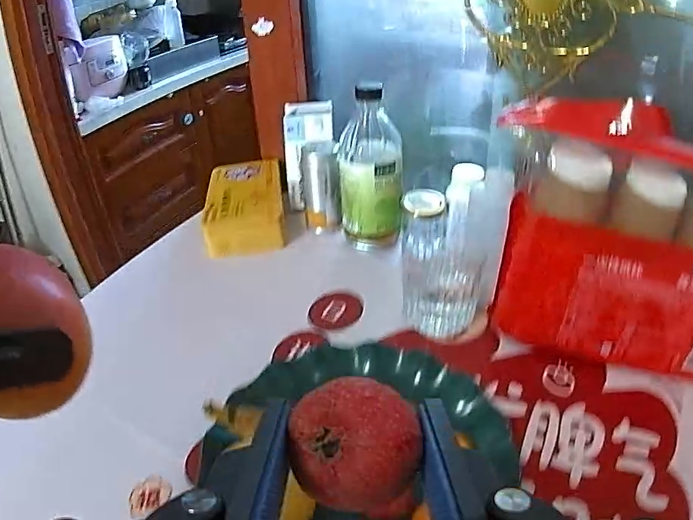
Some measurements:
Q1. Assuming the small red pomegranate-like fruit near (356,440) and the green-label bottle near (370,170) were identical in real size, which would cover more pixels, the small red pomegranate-like fruit near (356,440) or the green-label bottle near (370,170)?
A1. the small red pomegranate-like fruit

Q2. Would a stick that only spans the distance from the camera to the green-label bottle near (370,170) be long enough to touch the small red pomegranate-like fruit near (356,440) from the camera?
A2. yes

Q3. When handing tools across in bottom-to-top image order, which of the small red pomegranate-like fruit near (356,440) or the green-label bottle near (370,170) passes over last?
A3. the green-label bottle

